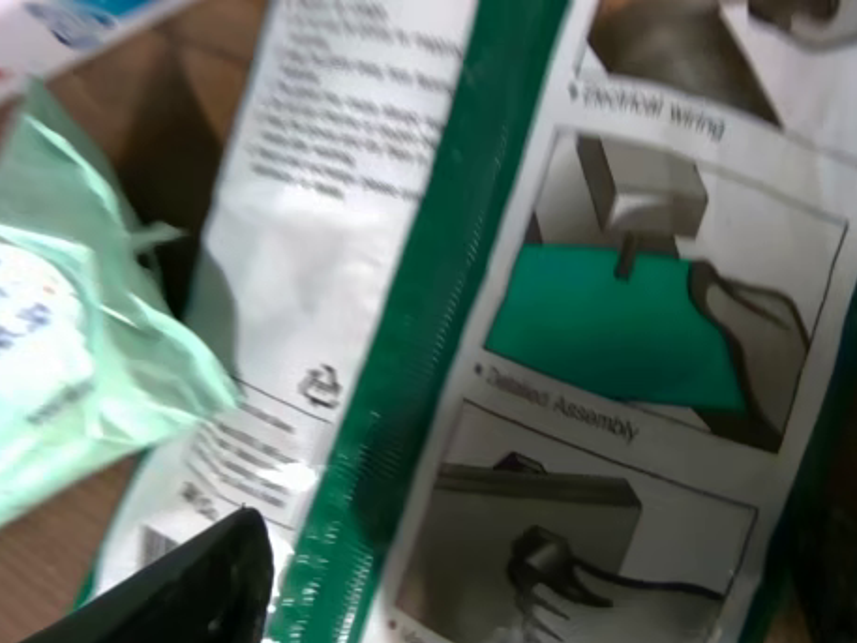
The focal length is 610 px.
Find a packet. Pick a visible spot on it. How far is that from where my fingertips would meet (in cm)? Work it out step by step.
Where the fingertips would meet: pixel (516, 558), depth ≈ 9.5 cm
Packet: pixel (546, 340), depth ≈ 9.9 cm
Ahead = object depth − fingertip depth = 9.9 − 9.5 = 0.4 cm
Right of the fingertips ≈ 0.5 cm
Down from the fingertips ≈ -3.4 cm
Distance = √(ahead² + right² + down²) = √(0.4² + 0.5² + (-3.4)²) = 3.5 cm
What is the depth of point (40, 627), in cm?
15.7
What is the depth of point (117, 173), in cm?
15.6
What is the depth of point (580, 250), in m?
0.099
